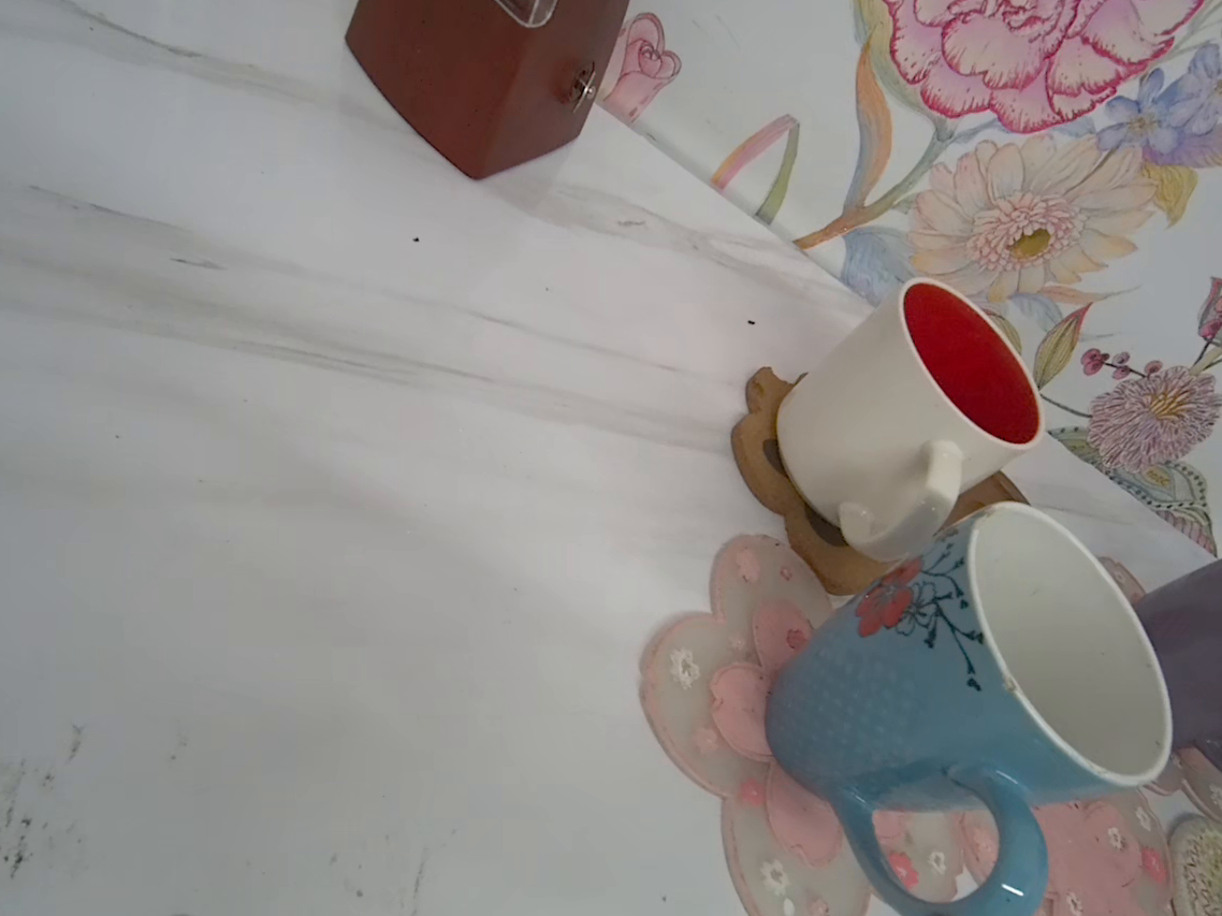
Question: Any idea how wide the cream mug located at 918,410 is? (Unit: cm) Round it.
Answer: 8

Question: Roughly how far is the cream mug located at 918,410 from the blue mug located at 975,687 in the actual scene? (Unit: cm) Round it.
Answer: 13

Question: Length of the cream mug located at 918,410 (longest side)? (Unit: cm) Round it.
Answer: 11

